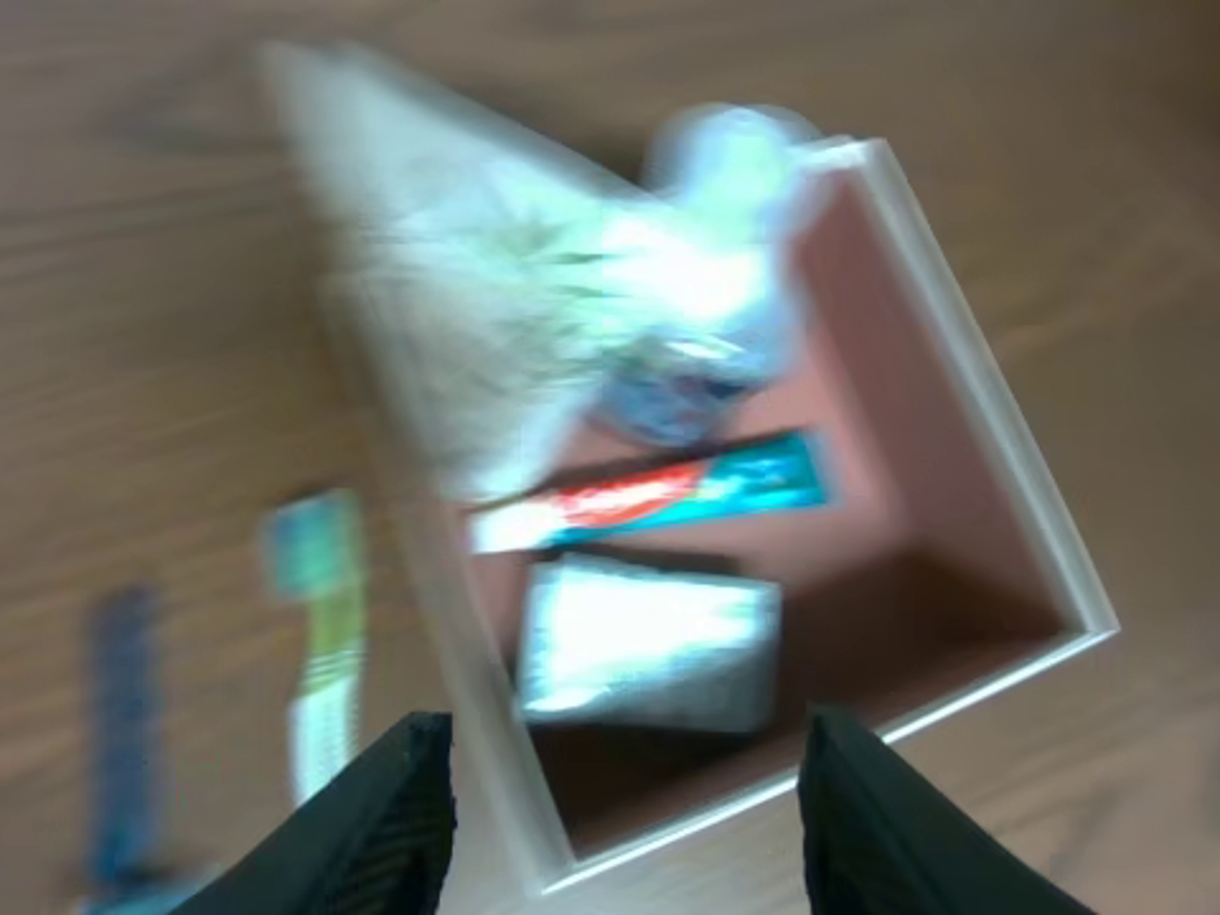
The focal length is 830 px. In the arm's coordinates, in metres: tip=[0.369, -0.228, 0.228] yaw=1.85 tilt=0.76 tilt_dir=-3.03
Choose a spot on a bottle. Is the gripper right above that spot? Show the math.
Bottle: at (718, 352)
Going straight down, the gripper lands at: (512, 717)
Gap right in the image ≈ 0.053 m
Gap up in the image ≈ 0.109 m
Image right, in the arm's axes = (cos(yaw), sin(yaw)) = (cos(1.85), sin(1.85)) = (-0.276, 0.961)
Image up, in the arm's axes = (-sin(yaw), cos(yaw)) = (-0.961, -0.276)
Move = gap right × image right + gap up × image up = 0.053 × (-0.276, 0.961) + 0.109 × (-0.961, -0.276) = (-0.119, 0.021) m
Goal = tip + move = (0.369, -0.228) + (-0.119, 0.021) = (0.250, -0.207) m
Length of the move = √((-0.119)² + 0.021²) = 0.121 m
Lined up (within 0.02 m)? 0.121 ≥ 0.02, so no
